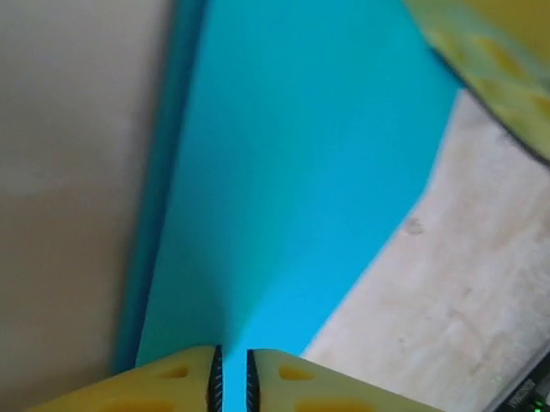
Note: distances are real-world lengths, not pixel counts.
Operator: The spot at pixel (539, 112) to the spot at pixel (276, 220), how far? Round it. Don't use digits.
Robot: five centimetres
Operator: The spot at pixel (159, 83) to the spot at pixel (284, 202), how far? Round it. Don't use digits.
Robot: four centimetres
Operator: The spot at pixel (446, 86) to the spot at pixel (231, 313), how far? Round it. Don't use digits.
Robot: eight centimetres
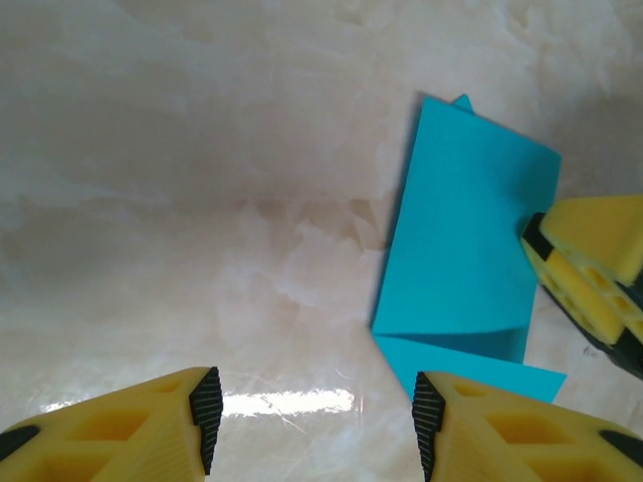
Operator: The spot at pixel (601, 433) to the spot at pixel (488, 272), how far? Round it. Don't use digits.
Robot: thirteen centimetres
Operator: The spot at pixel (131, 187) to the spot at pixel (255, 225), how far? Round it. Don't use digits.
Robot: four centimetres
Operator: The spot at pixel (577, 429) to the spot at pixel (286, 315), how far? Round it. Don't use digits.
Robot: ten centimetres
